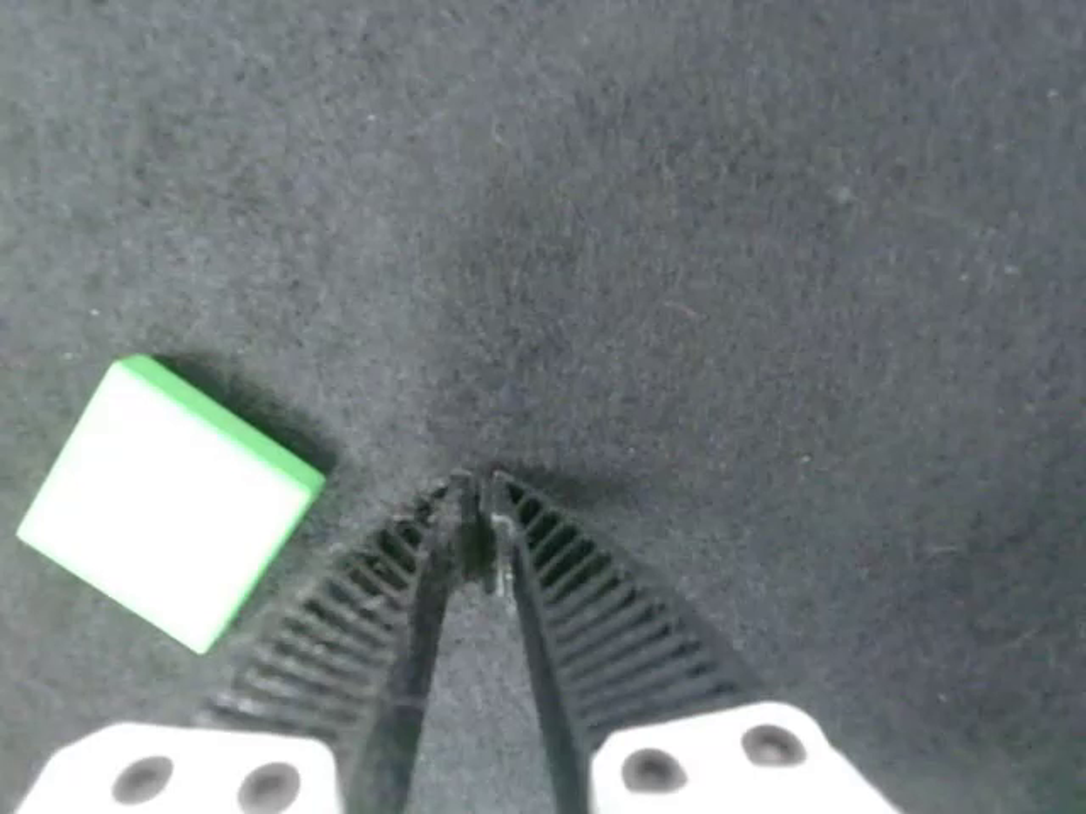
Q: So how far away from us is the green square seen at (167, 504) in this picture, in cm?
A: 11.9 cm
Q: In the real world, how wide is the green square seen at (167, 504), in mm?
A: 35 mm
